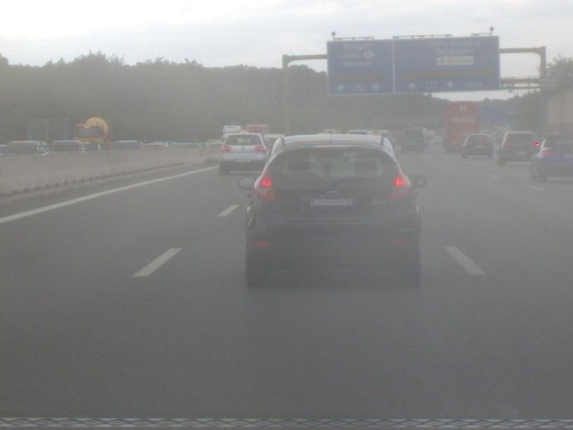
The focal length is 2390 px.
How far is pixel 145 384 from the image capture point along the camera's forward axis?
14.1 meters

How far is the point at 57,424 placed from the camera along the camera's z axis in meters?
12.3

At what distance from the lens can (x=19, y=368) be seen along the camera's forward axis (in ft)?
49.8

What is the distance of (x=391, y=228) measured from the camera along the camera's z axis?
20.7 m

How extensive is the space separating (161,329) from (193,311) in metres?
1.66

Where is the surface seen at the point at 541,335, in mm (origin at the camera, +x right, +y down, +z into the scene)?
(1870, 879, 17527)

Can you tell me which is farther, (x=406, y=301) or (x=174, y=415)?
(x=406, y=301)

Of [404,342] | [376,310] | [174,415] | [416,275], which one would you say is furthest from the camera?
[416,275]

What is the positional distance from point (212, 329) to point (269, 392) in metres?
4.49

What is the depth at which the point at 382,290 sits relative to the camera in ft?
69.2

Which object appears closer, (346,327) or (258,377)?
(258,377)

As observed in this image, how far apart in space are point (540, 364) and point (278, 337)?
2657 millimetres

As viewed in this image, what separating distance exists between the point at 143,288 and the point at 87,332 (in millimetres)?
4812

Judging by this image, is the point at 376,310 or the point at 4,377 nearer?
the point at 4,377

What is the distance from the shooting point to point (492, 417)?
12695mm

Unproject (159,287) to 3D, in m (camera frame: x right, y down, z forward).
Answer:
(-1.19, 0.68, 22.41)

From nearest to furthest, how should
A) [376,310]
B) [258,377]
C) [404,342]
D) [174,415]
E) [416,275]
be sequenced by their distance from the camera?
[174,415] < [258,377] < [404,342] < [376,310] < [416,275]

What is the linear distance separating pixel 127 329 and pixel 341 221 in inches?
133

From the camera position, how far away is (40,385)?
1400 centimetres

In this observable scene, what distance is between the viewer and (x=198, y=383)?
14.2 metres

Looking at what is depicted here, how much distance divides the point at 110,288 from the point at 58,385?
8.48 m

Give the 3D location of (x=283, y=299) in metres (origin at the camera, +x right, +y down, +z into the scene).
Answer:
(-0.02, 0.73, 20.82)

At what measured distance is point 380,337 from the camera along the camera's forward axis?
17.2 metres
